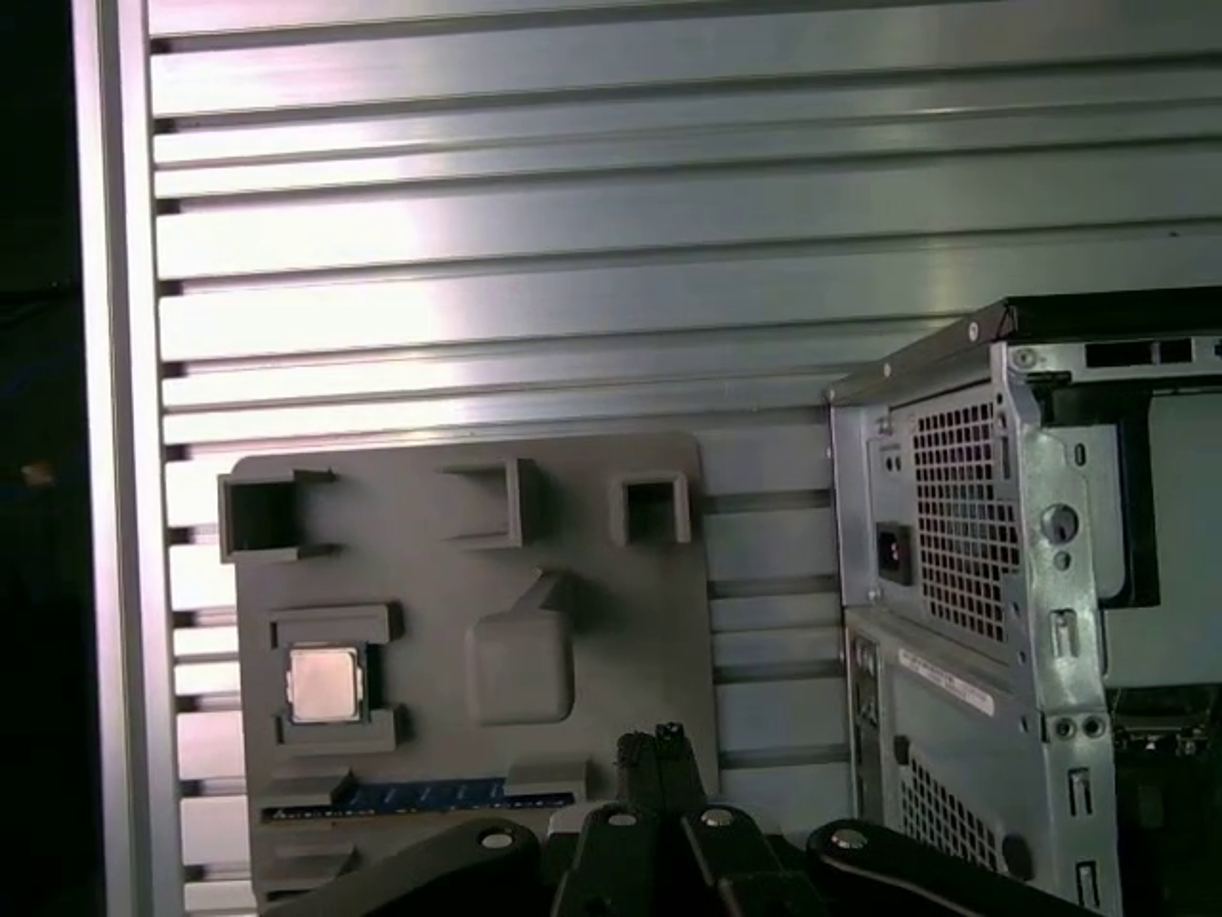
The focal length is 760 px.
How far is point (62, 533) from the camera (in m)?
1.221
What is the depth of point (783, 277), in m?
0.359
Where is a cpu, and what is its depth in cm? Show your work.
Position in the image: (325, 684)
Endpoints: (287, 684), (363, 684)
Size in the image = 363 - 287 = 76 px
Actual size ≈ 3.4 cm
Distance from the camera = focal length · actual size / size in the image = 760 · 3.4 / 76 = 34.0 cm
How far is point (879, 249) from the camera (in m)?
0.359
